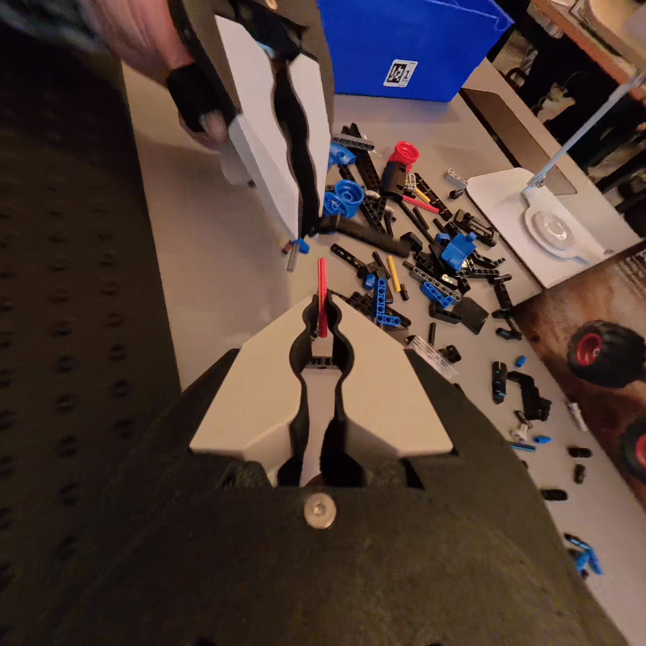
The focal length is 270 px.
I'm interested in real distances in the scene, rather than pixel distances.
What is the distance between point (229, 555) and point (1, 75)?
36.2 centimetres

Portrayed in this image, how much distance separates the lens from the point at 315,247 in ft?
0.821

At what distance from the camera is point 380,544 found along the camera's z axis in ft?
0.149

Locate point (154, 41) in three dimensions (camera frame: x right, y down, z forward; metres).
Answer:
(-0.092, -0.153, 0.147)

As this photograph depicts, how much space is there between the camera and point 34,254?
16.4 cm

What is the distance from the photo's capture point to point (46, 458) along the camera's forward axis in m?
0.129

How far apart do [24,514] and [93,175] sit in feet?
0.686

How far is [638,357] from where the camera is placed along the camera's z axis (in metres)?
0.206

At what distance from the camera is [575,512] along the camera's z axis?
0.698 ft

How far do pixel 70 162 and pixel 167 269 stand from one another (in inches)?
3.90

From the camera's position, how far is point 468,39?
1.160ft

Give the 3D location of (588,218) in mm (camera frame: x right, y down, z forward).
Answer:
(408, -160, 416)

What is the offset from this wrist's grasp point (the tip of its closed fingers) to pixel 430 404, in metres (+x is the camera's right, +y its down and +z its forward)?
(0.029, 0.037, -0.078)

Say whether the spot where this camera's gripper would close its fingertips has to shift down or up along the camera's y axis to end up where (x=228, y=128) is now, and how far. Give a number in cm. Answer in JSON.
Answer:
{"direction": "up", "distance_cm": 8.5}

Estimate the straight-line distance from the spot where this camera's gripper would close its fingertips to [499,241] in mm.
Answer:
292

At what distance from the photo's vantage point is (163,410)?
15.4 centimetres

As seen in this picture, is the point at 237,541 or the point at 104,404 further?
the point at 104,404

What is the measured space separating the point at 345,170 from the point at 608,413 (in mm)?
325

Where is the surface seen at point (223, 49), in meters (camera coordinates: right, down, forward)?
(-0.046, -0.127, 0.126)

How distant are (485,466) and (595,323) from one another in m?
0.251

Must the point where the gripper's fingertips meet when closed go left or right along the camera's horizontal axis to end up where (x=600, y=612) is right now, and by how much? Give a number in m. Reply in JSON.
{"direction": "right", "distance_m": 0.042}

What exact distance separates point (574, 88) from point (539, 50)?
487 millimetres

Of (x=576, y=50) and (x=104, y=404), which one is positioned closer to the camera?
(x=104, y=404)

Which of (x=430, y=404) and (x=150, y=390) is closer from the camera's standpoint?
(x=430, y=404)

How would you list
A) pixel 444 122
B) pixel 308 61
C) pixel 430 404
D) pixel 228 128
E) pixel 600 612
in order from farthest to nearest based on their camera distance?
pixel 444 122 > pixel 308 61 > pixel 228 128 > pixel 430 404 > pixel 600 612

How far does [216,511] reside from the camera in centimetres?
4.9

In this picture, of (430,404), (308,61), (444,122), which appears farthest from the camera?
(444,122)
